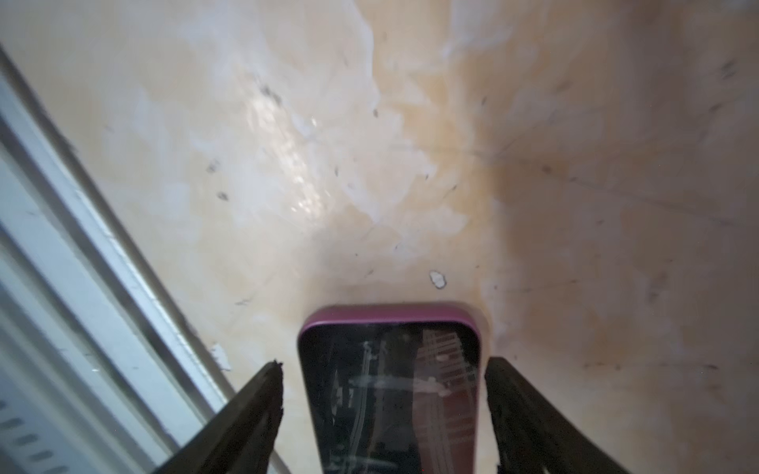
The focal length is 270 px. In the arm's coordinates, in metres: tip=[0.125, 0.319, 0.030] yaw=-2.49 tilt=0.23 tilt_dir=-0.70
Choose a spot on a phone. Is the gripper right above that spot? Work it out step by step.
Phone: at (390, 390)
Going straight down, the gripper lands at: (382, 362)
Error right in the image ≈ 0.003 m
Error up in the image ≈ -0.012 m
Image right, in the arm's axes = (cos(yaw), sin(yaw)) = (cos(-2.49), sin(-2.49)) = (-0.795, -0.606)
Image up, in the arm's axes = (-sin(yaw), cos(yaw)) = (0.606, -0.795)
Move = error right × image right + error up × image up = 0.003 × (-0.795, -0.606) + (-0.012) × (0.606, -0.795) = (-0.010, 0.008) m
New position = tip + move = (0.125, 0.319) + (-0.010, 0.008) = (0.115, 0.327) m
Distance to move = √((-0.010)² + 0.008²) = 0.013 m
Lined up (within 0.02 m)? 0.013 < 0.02, so yes
